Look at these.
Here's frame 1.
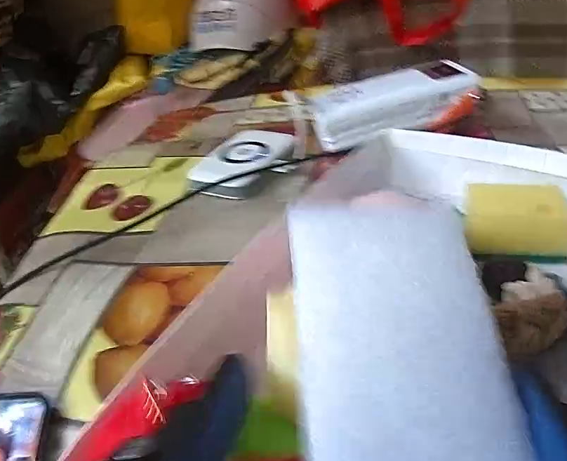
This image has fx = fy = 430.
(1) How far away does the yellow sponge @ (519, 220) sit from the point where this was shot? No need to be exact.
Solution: Its depth is about 8 inches.
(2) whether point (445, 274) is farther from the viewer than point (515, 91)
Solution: no
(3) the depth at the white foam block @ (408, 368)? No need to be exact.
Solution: Close to 3 inches.
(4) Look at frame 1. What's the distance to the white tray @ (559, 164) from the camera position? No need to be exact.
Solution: Around 8 inches.
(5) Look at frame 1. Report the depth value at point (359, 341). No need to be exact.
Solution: About 4 inches from the camera.
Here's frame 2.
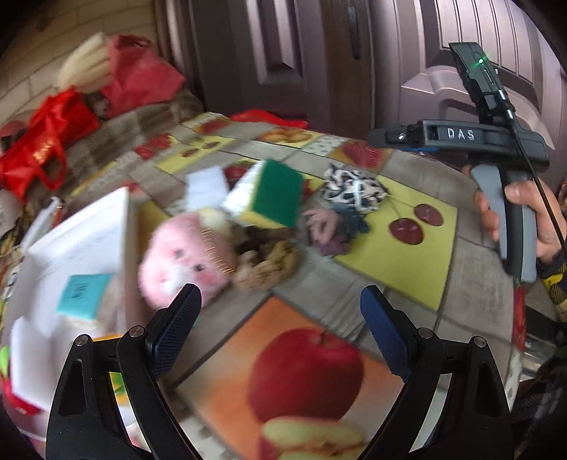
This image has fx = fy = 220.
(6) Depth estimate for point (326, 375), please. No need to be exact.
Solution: Point (326, 375) sits about 4 inches away.
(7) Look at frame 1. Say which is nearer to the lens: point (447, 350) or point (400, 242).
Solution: Point (447, 350), it seems.
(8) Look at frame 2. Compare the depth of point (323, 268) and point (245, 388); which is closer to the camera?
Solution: Point (245, 388) is closer.
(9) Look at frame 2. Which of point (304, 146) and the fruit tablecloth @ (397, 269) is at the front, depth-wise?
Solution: The fruit tablecloth @ (397, 269).
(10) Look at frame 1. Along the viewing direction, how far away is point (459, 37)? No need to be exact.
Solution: Around 22 inches.
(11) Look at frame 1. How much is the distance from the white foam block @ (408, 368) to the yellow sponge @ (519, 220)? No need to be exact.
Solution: That's roughly 6 inches.
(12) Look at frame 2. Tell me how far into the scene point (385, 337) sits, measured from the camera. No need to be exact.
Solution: 3 inches, roughly.
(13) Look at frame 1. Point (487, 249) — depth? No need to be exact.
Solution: About 8 inches.
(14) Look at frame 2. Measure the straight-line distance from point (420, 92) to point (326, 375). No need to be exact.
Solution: approx 25 inches
